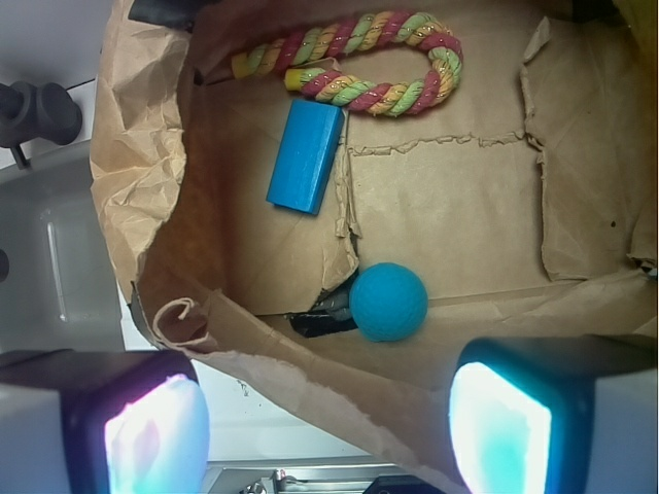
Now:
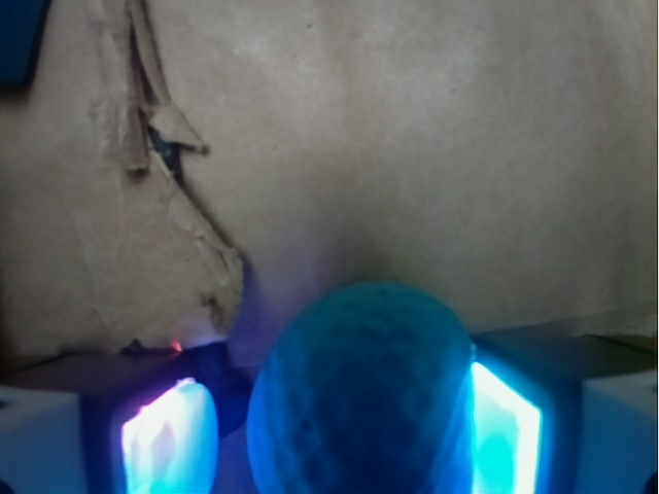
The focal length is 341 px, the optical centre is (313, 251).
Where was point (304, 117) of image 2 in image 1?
[394, 227]
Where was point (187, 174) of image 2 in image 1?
[357, 243]
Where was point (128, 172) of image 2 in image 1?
[343, 240]
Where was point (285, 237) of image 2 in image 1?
[387, 260]
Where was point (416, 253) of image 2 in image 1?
[427, 267]
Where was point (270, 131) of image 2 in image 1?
[384, 230]
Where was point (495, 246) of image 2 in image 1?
[453, 265]
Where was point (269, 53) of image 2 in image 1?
[385, 209]
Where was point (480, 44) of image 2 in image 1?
[446, 206]
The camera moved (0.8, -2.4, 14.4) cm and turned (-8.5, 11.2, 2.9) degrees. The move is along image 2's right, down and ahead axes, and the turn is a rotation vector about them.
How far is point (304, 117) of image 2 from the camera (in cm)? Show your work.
In image 1: (394, 227)
Lens distortion: small
With the camera's turn undone = (394, 227) rotated by (8.5, -11.2, -2.9) degrees = (324, 174)
Disparity in y = 174 - 117 = 57 px
Pixels from centre = 174 - 251 = -77 px
Depth = (focal length × move down - pixels from centre × move ahead) / disparity = (341 × (-2.4) - (-77) × 14.4) / 57 = (-818.4 - (-1108.8)) / 57 = 290.4 / 57 = 5.1 cm
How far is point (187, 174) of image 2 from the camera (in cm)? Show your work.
In image 1: (357, 243)
Lens distortion: small
With the camera's turn undone = (357, 243) rotated by (8.5, -11.2, -2.9) degrees = (288, 191)
Disparity in x = 288 - 187 = 101 px
Pixels from centre = 288 - 313 = -25 px
Depth = (focal length × move right - pixels from centre × move ahead) / disparity = (341 × 0.8 - (-25) × 14.4) / 101 = (272.8 - (-360)) / 101 = 632.8 / 101 = 6.3 cm
